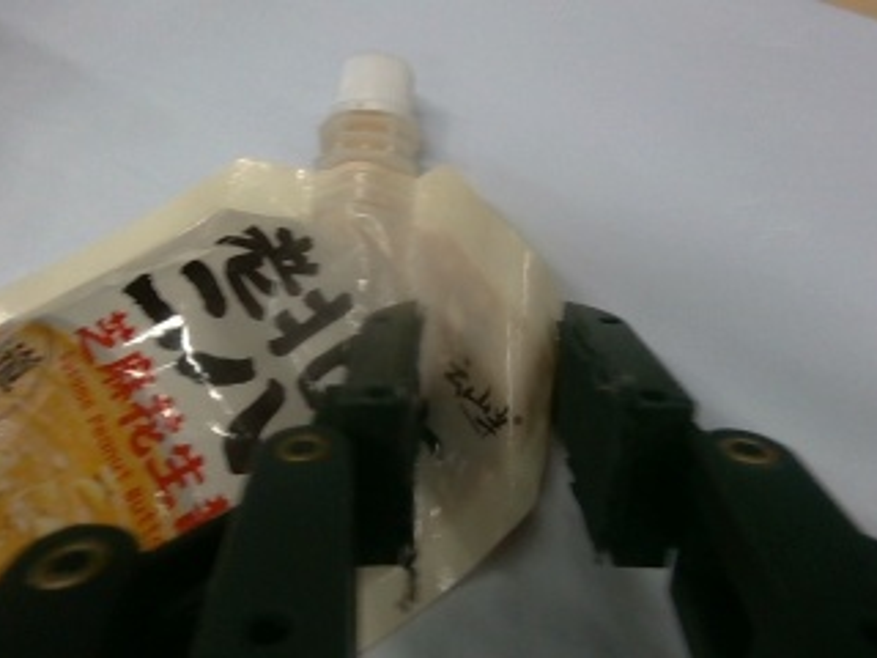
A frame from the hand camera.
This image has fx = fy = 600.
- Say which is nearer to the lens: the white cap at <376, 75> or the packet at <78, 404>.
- the packet
